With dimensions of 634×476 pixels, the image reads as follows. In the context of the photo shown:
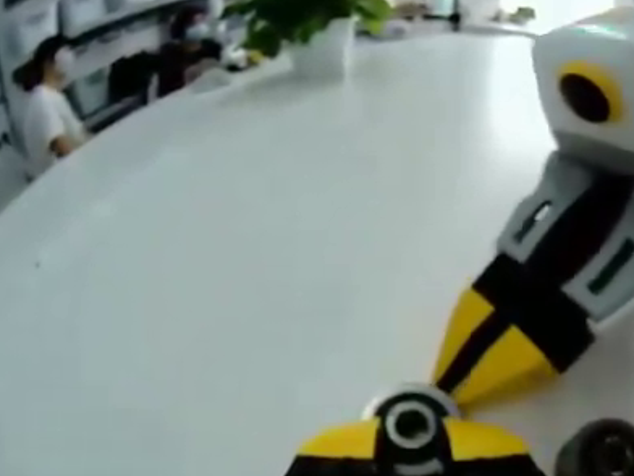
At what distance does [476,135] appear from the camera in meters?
0.35

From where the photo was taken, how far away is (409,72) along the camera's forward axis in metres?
0.65

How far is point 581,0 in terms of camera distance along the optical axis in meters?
2.63

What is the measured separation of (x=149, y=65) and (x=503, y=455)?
2.23m

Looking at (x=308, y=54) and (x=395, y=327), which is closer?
(x=395, y=327)

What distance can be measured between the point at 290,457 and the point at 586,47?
0.20 meters

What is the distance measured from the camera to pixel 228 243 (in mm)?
261

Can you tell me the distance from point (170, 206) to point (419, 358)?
28.6cm

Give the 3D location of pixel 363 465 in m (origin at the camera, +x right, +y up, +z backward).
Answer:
(0.009, -0.060, -0.076)

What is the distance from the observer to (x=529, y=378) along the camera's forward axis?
0.10 metres

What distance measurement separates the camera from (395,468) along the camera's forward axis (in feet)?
0.33

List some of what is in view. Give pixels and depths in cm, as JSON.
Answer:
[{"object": "wheel", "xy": [413, 423], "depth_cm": 11.5}]

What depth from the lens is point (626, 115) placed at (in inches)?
2.91

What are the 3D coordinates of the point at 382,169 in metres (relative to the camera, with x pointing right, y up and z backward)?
(0.059, 0.064, -0.310)

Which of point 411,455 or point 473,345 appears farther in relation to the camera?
point 473,345

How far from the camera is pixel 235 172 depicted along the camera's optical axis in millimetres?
364

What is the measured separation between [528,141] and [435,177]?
0.15m
